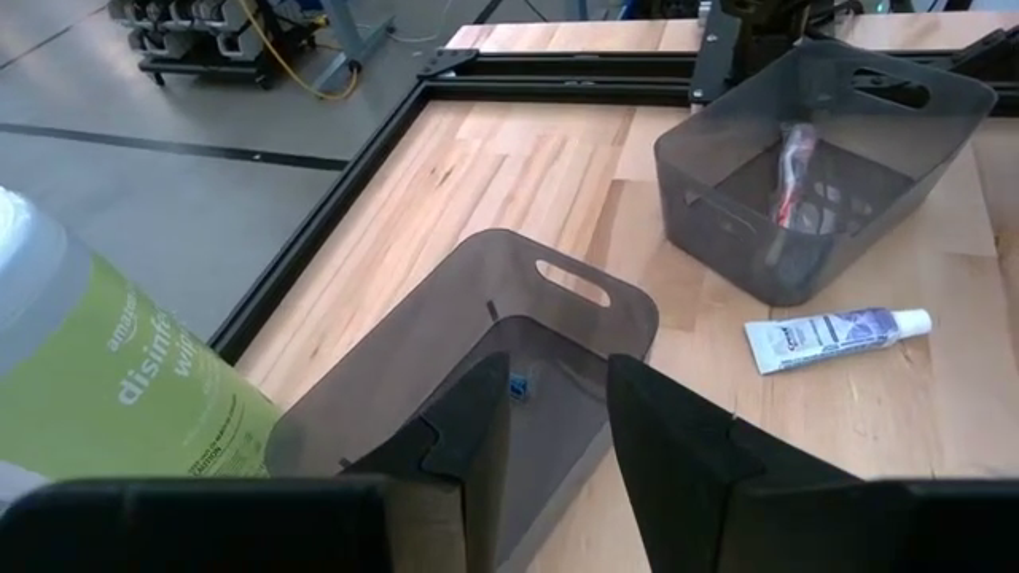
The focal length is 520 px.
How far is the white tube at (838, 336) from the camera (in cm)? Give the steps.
Real size: about 2.6 cm
Edge pixels: (836, 314), (841, 355)
Apparent size = sqrt((841 - 836)^2 + (355 - 314)^2) = 41 px
Distance = focal length * real size / apparent size = 520 * 2.6 / 41 = 33.0 cm
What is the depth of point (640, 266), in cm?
40.1
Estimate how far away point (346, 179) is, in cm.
52.4
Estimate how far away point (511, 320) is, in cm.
38.8
